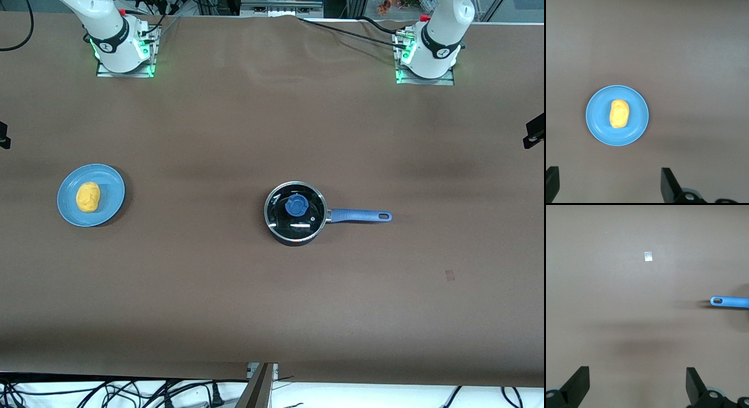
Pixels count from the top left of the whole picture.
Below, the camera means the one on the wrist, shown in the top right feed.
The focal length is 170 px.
[request] Distance from the end of the fingers to the plate @ 597,120, please. Use a full sentence.
[reply] Distance from the claw tips to the plate @ 597,120 is estimated at 40.8 cm.
